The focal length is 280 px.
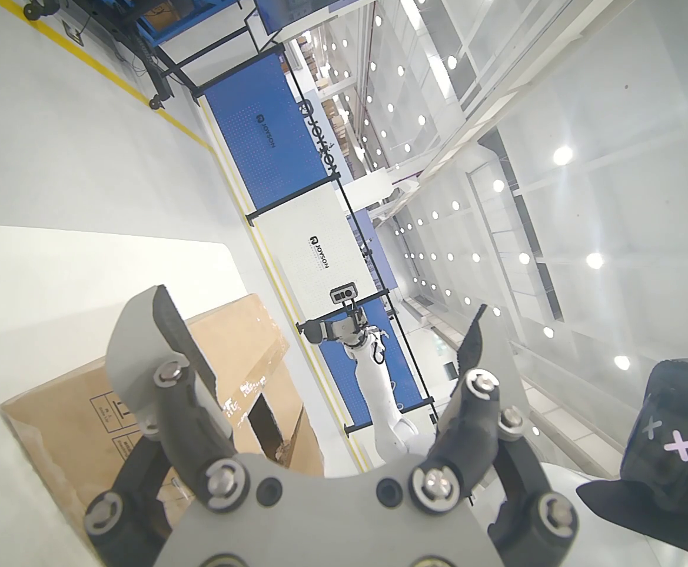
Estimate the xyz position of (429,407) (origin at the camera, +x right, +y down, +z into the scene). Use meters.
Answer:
(1.082, 1.564, 3.499)

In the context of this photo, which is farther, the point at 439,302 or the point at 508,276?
the point at 439,302

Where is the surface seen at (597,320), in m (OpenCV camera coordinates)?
(3.972, 0.571, 4.344)

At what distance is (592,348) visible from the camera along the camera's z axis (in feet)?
15.01

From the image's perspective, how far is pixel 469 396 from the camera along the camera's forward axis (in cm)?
7.7

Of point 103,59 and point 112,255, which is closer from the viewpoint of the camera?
point 112,255

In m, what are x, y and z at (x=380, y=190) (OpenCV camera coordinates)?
(0.756, -1.936, 5.950)

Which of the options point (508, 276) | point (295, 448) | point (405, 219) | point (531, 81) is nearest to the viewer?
point (295, 448)

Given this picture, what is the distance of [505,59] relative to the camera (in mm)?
3821

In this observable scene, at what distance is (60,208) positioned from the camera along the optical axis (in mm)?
1002

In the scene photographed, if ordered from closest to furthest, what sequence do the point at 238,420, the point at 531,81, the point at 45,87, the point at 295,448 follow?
the point at 238,420
the point at 295,448
the point at 45,87
the point at 531,81

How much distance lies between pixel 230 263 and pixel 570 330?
19.634 feet

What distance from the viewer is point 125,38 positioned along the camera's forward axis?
1749 millimetres

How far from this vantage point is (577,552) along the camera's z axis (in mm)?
323

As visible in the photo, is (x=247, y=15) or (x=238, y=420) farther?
(x=247, y=15)

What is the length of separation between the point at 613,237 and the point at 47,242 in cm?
534.7

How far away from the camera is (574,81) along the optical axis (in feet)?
11.64

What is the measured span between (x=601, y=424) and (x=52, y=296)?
690.8cm

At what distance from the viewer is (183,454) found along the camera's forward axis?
2.45 inches

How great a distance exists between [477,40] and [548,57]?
3.741 ft

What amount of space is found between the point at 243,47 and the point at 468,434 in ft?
12.66

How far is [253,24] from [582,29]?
370.3cm

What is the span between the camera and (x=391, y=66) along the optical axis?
567.0 cm
